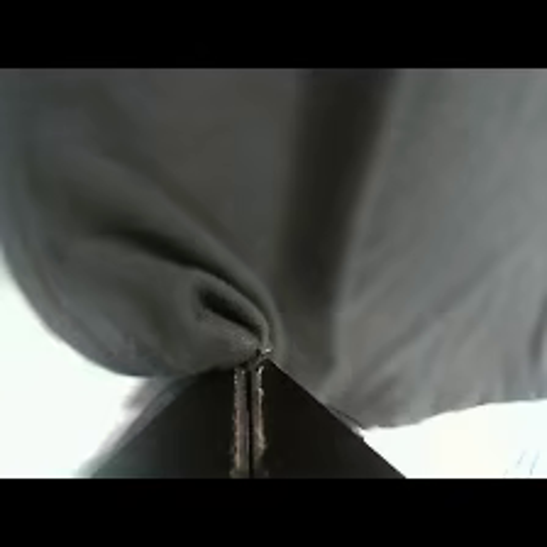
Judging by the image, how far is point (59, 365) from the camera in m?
0.170

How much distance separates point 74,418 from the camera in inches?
7.21

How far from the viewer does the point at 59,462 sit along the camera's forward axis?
18.7 cm

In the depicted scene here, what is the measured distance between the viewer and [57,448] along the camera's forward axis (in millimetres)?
183

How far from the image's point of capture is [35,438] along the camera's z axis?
0.176 m

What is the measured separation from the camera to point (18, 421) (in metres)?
0.169

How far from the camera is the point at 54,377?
171 mm

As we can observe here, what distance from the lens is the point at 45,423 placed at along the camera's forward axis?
176 millimetres

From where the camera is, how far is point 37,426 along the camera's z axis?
0.174 meters
